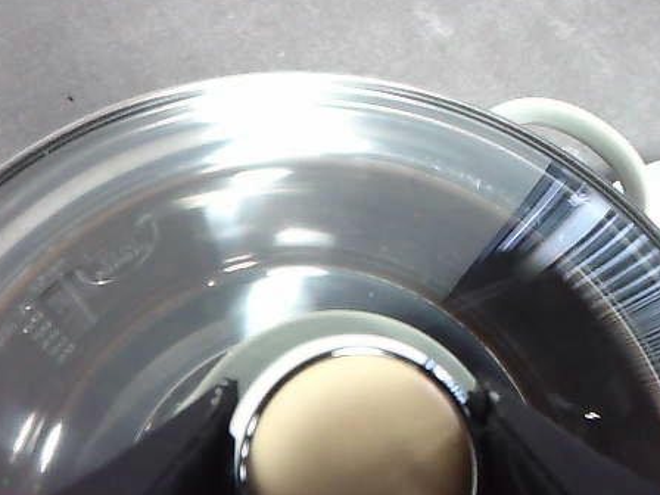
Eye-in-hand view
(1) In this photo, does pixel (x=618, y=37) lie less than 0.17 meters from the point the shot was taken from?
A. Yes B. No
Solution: B
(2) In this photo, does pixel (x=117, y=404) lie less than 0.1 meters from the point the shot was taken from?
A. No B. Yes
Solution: A
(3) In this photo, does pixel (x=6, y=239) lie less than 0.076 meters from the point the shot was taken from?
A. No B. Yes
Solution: A
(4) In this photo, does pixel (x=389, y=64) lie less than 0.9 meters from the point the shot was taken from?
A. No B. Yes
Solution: B
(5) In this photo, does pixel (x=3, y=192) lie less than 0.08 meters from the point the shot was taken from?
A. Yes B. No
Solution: B
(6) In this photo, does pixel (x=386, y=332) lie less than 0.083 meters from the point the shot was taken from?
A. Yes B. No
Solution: B
